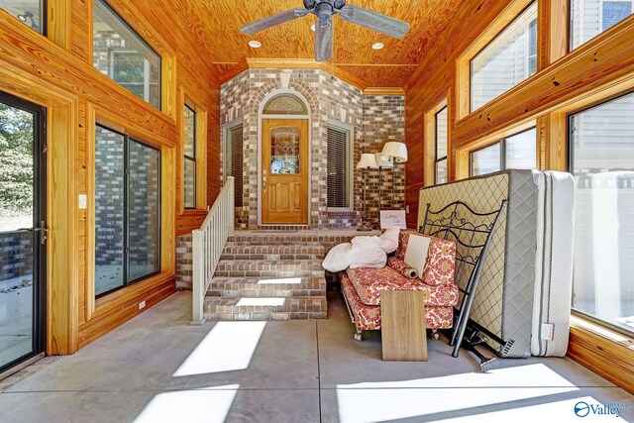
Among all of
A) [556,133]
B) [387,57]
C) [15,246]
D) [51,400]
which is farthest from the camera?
[387,57]

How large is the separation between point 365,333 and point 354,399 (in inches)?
39.1

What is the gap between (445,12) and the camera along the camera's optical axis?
13.1ft

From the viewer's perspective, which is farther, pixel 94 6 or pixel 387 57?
pixel 387 57

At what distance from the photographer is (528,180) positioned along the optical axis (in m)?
2.29

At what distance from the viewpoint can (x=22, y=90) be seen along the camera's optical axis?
82.9 inches

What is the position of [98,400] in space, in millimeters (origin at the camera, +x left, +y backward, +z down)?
(1347, -1802, 1167)

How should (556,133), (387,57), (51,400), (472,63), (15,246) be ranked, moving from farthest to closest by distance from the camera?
(387,57) > (472,63) > (556,133) > (15,246) > (51,400)

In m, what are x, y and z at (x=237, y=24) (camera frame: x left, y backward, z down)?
(1.16, -4.24, -2.72)

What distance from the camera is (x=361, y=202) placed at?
6375 mm

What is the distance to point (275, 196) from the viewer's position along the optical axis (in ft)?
18.8

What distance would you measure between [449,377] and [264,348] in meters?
1.45

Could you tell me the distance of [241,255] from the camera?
4.01m

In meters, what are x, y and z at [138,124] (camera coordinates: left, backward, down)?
(1.99, -3.26, -0.97)

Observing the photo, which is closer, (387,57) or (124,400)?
(124,400)

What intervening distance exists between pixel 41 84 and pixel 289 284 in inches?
109

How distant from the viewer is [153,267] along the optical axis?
152 inches

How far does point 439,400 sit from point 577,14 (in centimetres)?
319

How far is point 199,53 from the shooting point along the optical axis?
4895 millimetres

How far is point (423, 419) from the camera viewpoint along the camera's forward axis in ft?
5.40

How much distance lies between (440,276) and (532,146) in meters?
1.66

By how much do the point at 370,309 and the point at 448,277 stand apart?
747mm

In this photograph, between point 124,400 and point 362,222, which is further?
point 362,222
